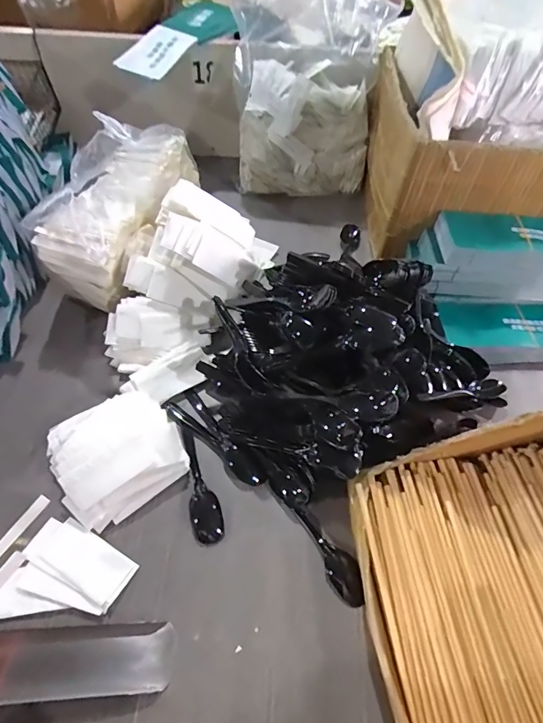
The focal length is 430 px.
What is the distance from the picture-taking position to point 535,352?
59.9 cm

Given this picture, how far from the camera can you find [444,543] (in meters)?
0.419

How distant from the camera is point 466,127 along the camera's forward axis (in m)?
0.557

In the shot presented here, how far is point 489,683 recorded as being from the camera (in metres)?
0.359

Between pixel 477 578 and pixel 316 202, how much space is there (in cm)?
67.3

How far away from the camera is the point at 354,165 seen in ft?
2.552

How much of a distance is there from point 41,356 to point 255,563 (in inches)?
16.16

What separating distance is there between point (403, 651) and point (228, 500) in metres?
0.220

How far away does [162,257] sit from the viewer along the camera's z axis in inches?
22.64

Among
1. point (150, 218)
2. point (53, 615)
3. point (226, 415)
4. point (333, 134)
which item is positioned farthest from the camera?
point (333, 134)

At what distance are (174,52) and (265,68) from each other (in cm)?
14.8

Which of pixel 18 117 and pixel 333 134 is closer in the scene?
pixel 18 117

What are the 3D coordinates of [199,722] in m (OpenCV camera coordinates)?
(-0.063, 0.316, 0.374)

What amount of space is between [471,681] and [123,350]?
1.674 ft

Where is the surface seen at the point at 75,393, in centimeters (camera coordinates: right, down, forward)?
(-25.3, 4.1, 55.2)

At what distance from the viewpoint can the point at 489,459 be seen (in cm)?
47.5

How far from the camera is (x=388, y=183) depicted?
0.631 metres

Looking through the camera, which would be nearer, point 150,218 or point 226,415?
point 226,415

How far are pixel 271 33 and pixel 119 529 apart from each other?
0.780 metres

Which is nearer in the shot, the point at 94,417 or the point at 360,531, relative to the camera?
the point at 360,531

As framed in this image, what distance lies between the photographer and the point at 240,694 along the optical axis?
0.387 metres

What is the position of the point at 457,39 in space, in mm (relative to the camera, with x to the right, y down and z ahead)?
(220, -381, 506)

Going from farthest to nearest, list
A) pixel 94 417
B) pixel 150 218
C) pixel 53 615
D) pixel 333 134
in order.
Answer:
1. pixel 333 134
2. pixel 150 218
3. pixel 94 417
4. pixel 53 615
